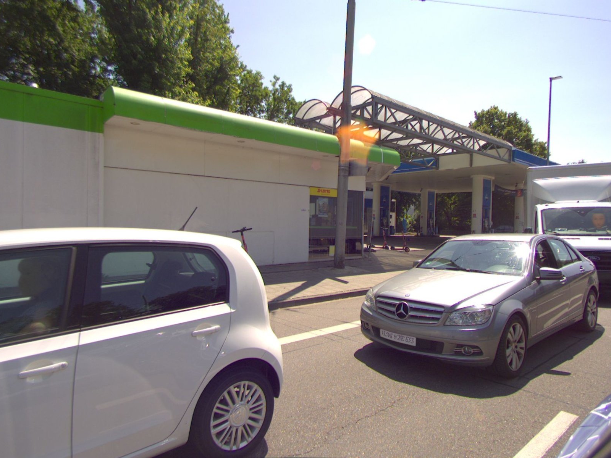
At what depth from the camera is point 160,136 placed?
9104mm

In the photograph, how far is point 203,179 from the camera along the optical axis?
32.5ft

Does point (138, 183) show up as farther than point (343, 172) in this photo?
No

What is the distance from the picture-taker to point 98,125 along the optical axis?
26.3 feet

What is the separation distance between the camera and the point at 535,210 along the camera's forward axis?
443 inches

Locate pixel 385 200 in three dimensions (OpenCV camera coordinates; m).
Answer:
(7.04, -2.44, 33.81)

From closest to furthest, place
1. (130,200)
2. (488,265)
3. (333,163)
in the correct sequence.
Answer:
(488,265) < (130,200) < (333,163)

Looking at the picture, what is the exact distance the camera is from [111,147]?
8399 millimetres

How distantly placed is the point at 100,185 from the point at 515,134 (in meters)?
52.2

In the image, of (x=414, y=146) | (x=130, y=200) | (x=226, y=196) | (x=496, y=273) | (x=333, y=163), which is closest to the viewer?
(x=496, y=273)

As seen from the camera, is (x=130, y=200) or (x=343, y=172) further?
(x=343, y=172)

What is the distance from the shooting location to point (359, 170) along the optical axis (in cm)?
1141

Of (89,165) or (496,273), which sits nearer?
(496,273)

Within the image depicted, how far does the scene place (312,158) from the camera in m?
12.3

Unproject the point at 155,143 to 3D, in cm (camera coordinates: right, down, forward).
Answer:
(-362, -198, 902)

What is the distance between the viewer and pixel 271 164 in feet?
36.9

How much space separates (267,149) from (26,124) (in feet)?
18.9

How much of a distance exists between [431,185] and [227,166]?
29803 mm

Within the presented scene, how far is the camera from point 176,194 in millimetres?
9449

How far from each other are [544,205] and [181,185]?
30.3 ft

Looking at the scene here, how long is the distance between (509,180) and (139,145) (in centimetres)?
3016

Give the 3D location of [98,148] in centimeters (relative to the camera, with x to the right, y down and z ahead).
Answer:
(-446, -166, 805)

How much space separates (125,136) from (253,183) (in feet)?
11.7
